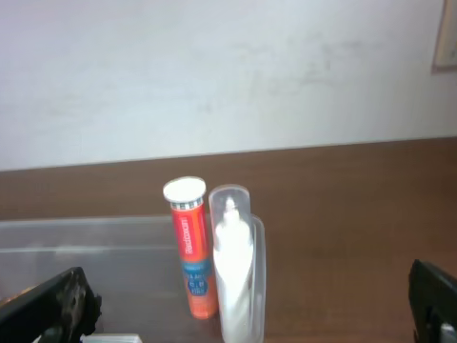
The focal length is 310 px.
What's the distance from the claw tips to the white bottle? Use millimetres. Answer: 133 millimetres.
